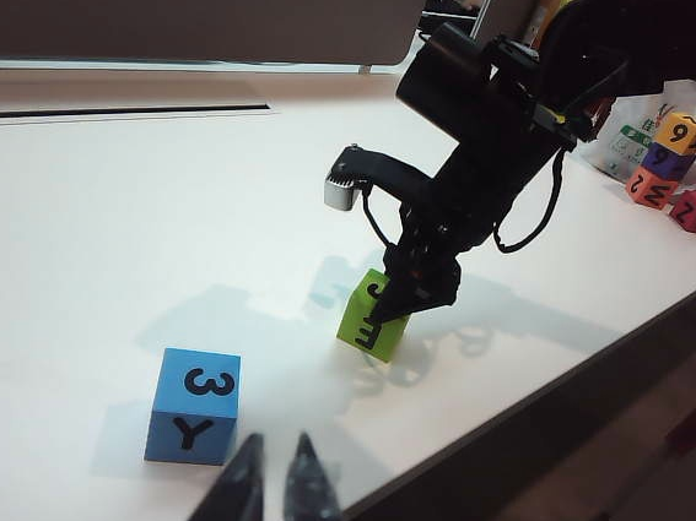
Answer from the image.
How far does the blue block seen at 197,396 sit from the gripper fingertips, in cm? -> About 28 cm
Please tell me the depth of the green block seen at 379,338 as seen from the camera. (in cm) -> About 49 cm
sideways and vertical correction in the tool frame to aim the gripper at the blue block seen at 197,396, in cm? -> Left by 8 cm, down by 18 cm
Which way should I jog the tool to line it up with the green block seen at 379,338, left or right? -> Right
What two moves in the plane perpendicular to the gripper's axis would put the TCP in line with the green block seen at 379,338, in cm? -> Right by 5 cm, down by 24 cm
